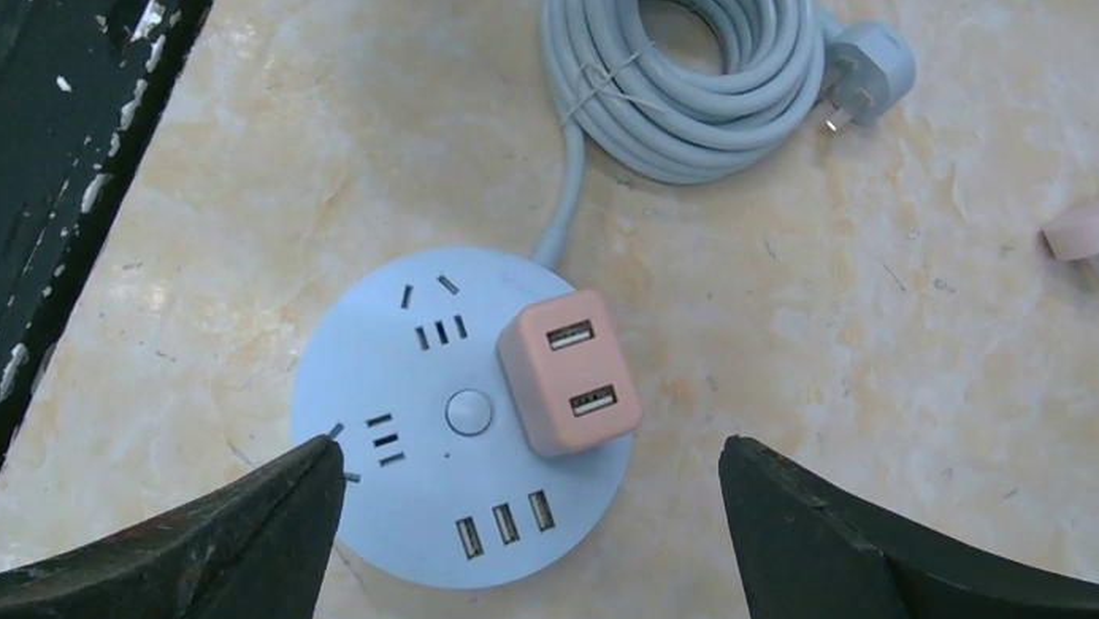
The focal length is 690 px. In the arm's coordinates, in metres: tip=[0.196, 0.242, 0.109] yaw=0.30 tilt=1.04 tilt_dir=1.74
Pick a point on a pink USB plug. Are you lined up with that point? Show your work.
Pink USB plug: at (565, 365)
Going straight down, the gripper lands at: (490, 456)
Gap right in the image ≈ 0.012 m
Gap up in the image ≈ 0.022 m
Image right, in the arm's axes = (cos(yaw), sin(yaw)) = (cos(0.30), sin(0.30)) = (0.955, 0.296)
Image up, in the arm's axes = (-sin(yaw), cos(yaw)) = (-0.296, 0.955)
Move = gap right × image right + gap up × image up = 0.012 × (0.955, 0.296) + 0.022 × (-0.296, 0.955) = (0.005, 0.025) m
Goal = tip + move = (0.196, 0.242) + (0.005, 0.025) = (0.201, 0.267) m
Length of the move = √(0.005² + 0.025²) = 0.025 m
Lined up (within 0.02 m)? 0.025 ≥ 0.02, so no
